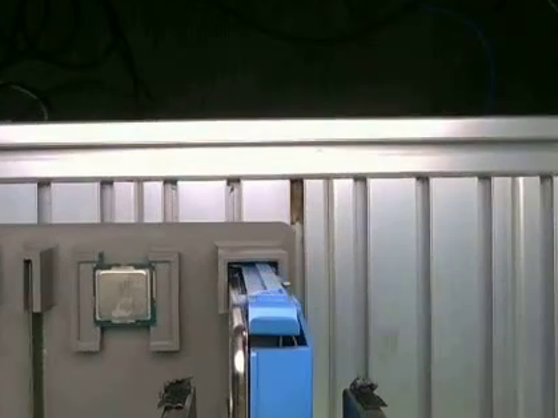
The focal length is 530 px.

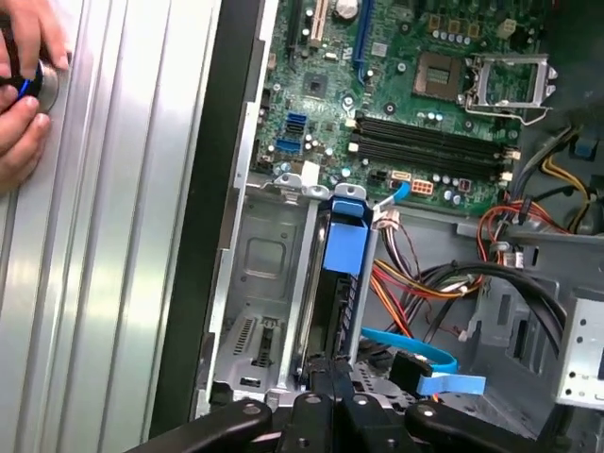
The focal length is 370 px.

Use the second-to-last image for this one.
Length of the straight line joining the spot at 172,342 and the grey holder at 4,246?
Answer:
Approximately 117 millimetres.
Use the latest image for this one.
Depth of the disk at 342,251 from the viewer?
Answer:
Approximately 206 millimetres.
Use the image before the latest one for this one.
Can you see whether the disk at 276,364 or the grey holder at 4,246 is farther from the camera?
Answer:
The grey holder.
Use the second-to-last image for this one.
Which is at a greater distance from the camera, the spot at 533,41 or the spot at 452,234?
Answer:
The spot at 533,41.
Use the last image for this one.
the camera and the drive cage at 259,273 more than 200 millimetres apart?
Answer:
Yes.
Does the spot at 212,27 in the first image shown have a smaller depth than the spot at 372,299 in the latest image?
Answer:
No.
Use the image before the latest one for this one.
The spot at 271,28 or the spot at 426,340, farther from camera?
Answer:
The spot at 271,28.
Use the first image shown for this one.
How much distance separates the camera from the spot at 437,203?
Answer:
Approximately 343 millimetres.
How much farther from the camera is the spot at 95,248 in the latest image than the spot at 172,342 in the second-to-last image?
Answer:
47 millimetres.
